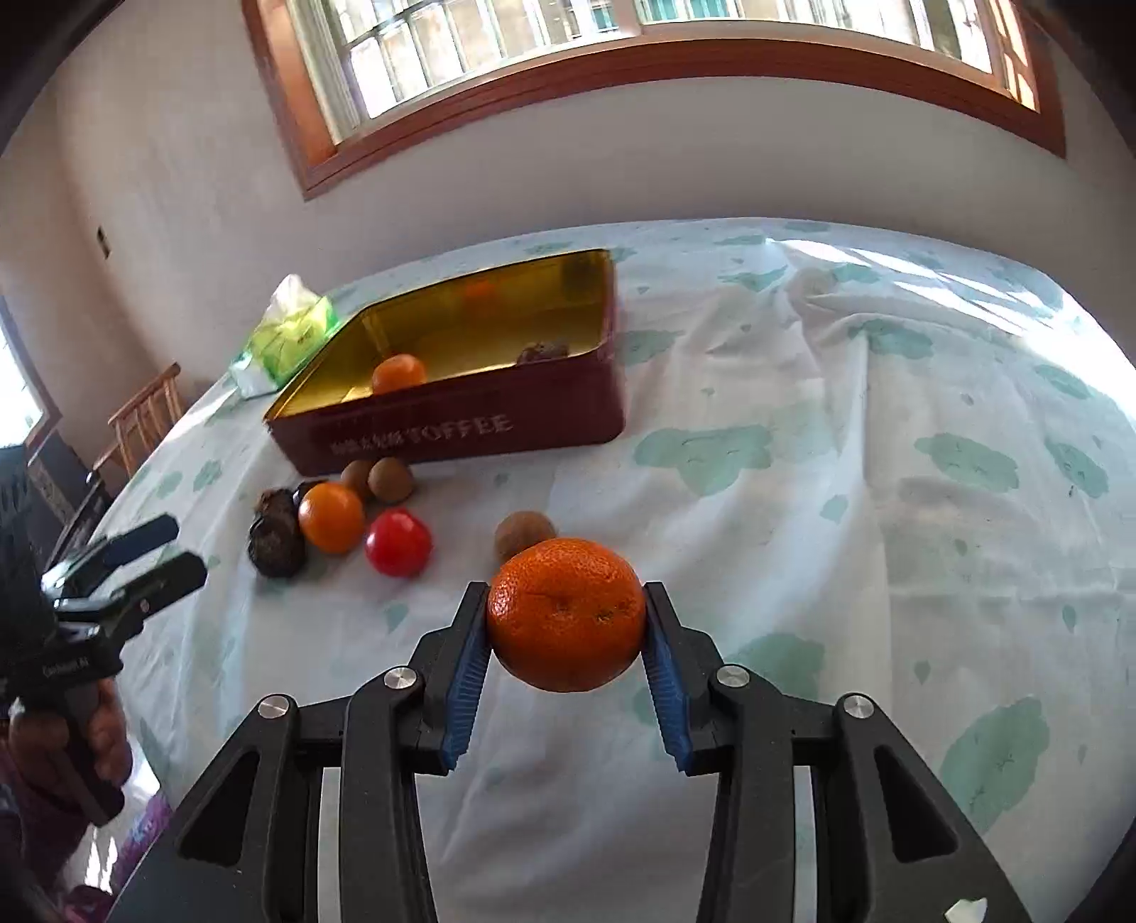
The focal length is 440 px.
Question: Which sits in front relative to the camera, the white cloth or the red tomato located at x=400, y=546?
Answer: The red tomato

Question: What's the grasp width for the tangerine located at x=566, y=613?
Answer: About 38mm

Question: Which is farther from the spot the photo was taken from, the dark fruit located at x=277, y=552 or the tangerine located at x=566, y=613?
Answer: The dark fruit

